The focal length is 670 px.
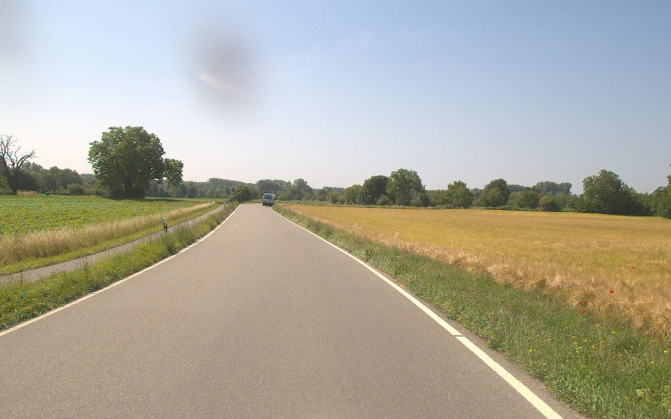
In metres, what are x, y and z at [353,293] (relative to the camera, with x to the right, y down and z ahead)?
(0.34, 1.48, 12.41)

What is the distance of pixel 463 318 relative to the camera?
9.26m

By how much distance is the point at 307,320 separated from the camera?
9.46 meters

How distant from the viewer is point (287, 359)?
7.09m

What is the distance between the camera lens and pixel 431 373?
633 centimetres

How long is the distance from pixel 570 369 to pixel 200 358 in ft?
11.9

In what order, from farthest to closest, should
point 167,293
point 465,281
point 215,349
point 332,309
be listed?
point 465,281
point 167,293
point 332,309
point 215,349

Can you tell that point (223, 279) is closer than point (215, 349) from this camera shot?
No

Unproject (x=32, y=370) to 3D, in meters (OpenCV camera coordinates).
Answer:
(-3.01, 1.52, 6.70)

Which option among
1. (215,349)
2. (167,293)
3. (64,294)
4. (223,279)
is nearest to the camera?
(215,349)

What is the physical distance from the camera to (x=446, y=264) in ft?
58.0

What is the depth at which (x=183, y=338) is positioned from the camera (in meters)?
8.10

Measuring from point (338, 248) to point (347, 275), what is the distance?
10.1 meters

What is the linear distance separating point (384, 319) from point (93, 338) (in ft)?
12.6

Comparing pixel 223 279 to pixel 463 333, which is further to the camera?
pixel 223 279

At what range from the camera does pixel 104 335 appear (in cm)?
851

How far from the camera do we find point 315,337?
8146 mm

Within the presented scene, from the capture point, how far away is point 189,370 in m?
6.56

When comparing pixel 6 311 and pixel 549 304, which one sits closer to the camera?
pixel 6 311

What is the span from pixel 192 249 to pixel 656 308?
60.7ft

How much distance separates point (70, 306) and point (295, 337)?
16.0 ft

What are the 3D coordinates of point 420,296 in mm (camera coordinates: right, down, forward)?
(1512, 1491, 11942)

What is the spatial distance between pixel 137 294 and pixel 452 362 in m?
7.46
